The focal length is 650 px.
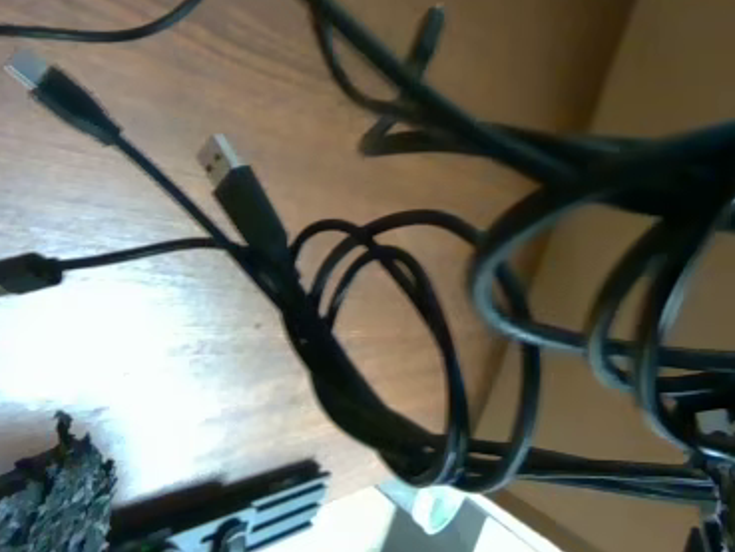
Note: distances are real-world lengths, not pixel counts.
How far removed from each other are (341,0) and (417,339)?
1.188ft

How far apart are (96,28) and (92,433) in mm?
240

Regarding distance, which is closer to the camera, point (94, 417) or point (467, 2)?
point (94, 417)

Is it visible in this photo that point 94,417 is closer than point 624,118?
Yes

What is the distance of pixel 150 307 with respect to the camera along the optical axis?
41.2 cm

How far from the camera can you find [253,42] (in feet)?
1.284

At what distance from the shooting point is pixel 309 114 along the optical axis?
17.63 inches

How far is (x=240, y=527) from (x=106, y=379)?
178 millimetres

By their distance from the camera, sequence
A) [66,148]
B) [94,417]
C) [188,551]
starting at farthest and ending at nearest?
[188,551]
[94,417]
[66,148]

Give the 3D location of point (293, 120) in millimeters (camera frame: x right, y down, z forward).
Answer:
(-49, -105, 440)

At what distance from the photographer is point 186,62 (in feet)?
1.197

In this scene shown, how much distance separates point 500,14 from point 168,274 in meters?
0.375

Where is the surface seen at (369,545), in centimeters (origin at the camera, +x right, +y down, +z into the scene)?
(1.4, 112.9, 276.3)

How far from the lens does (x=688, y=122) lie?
751 mm

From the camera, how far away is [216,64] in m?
0.379

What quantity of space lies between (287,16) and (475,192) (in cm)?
30.9

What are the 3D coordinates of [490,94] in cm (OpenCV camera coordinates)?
(11.9, -17.5, 61.1)

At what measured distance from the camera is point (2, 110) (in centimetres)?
30.8

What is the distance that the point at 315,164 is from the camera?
0.470 meters

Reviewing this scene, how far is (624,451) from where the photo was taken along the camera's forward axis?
2.584ft

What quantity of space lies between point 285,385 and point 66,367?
0.630ft

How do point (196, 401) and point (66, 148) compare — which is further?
point (196, 401)

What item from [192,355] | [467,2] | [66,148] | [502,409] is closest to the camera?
[66,148]
